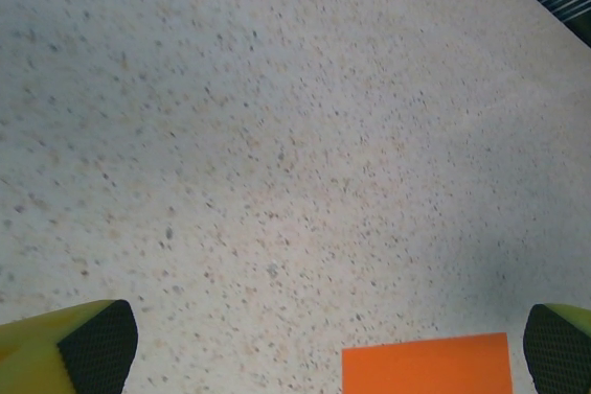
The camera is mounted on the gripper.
Q: How far do the arm's fingertips sit from the orange paper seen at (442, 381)?
(a) 1857 millimeters
(b) 505 millimeters
(c) 264 millimeters
(d) 969 millimeters
A: c
